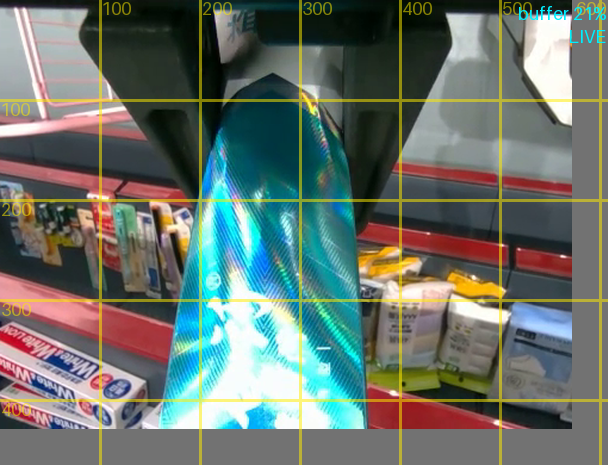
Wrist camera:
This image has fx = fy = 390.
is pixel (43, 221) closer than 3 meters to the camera Yes
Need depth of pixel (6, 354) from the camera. 0.492 meters
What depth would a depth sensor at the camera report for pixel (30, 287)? 0.558 meters
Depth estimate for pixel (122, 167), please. 1.464 meters
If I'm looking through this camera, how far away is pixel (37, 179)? 1.100 meters
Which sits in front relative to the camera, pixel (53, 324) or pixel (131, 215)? Pixel (53, 324)
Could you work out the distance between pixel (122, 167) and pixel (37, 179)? 0.380 meters
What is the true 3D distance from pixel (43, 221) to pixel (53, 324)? 0.734 meters
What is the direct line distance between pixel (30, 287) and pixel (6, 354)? 0.095 meters
